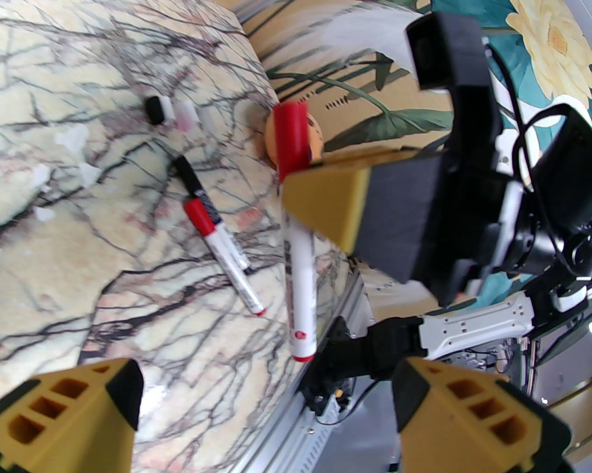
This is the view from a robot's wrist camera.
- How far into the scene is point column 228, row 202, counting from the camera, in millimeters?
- About 367 mm.
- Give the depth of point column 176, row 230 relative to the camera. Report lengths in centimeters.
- About 28.3 cm.
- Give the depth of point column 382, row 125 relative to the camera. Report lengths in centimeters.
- About 62.3 cm.
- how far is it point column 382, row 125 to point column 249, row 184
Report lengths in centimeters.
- About 37.9 cm.
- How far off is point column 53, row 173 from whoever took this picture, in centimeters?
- About 18.5 cm.
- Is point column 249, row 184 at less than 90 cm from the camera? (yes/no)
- Yes.
